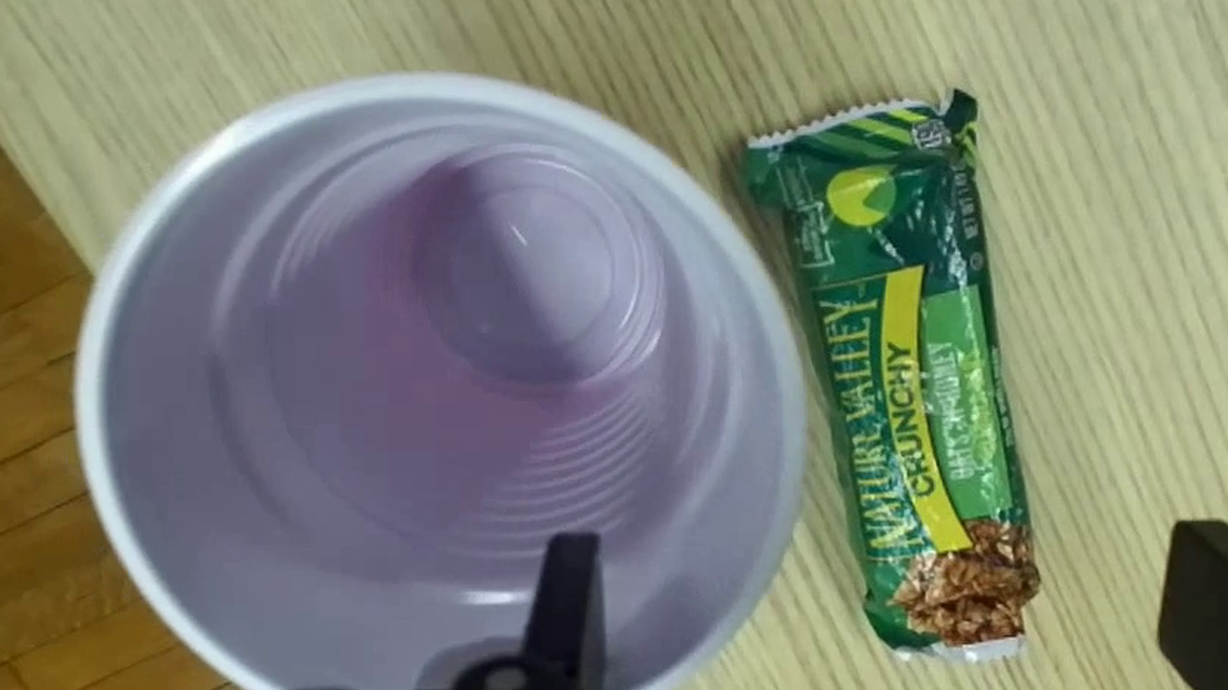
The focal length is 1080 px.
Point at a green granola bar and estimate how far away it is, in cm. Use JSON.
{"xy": [867, 176], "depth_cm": 22.7}
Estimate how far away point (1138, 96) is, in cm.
24.2
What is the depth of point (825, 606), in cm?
28.1
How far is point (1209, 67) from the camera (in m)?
0.240
